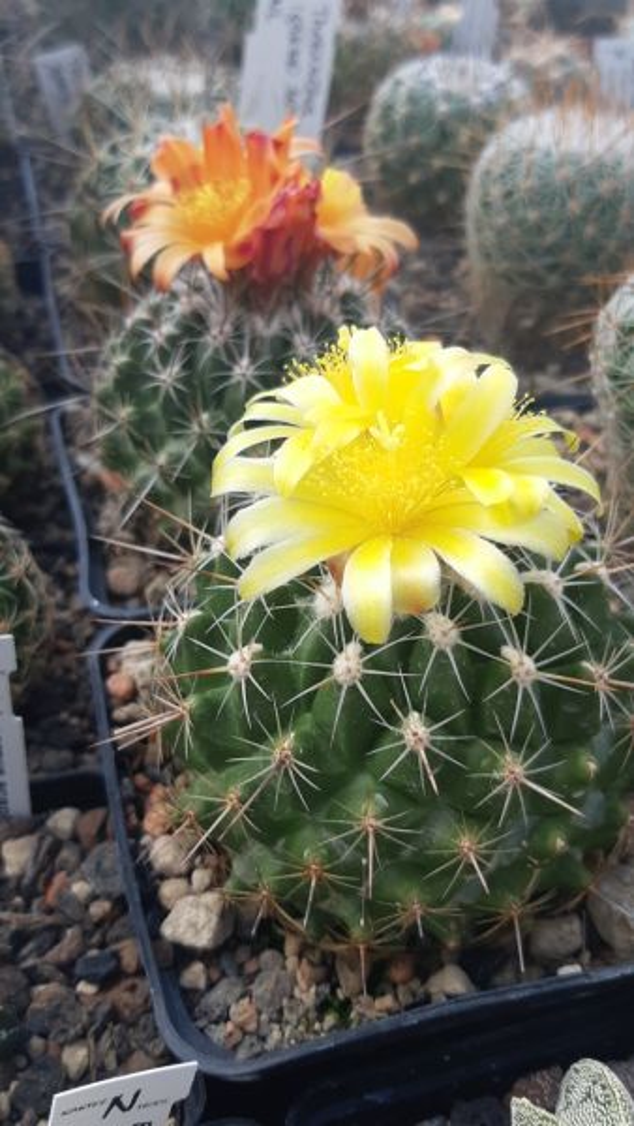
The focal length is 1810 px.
[request] Please tell me the depth of the orange and yellow flower at column 252, row 211 as seen from the camera. Report lengths in inches. Roughly is fine.
[reply] 11
[request] What is the depth value of the pebble at column 199, row 922 in inches? Roughly is fine.
[reply] 10
[request] For the green cactus at column 197, row 381 and the yellow flower at column 396, row 479, whose distance to the camera is larger?
[reply] green cactus
